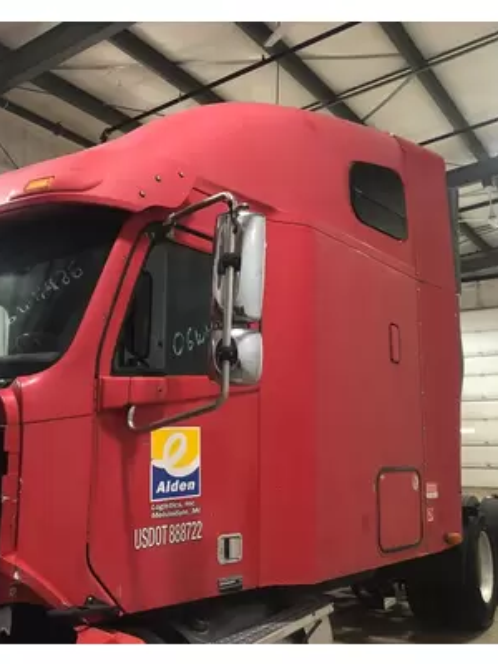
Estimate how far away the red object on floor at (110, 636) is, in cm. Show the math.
Edges: (75, 641), (145, 641)
Physical span ≈ 21.1 cm
Apparent span = 145 - 75 = 70 px
Focal length ≈ 710 px
Depth = focal length * physical span / apparent span = 710 * 21.1 / 70 = 214.0 cm
